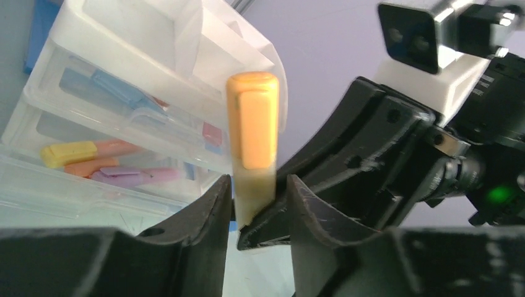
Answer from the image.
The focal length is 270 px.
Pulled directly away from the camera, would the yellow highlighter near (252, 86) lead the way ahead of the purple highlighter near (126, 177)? no
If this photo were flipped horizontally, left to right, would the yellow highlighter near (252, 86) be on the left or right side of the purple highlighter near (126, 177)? left
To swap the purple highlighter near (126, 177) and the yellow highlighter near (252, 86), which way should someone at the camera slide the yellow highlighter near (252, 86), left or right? left
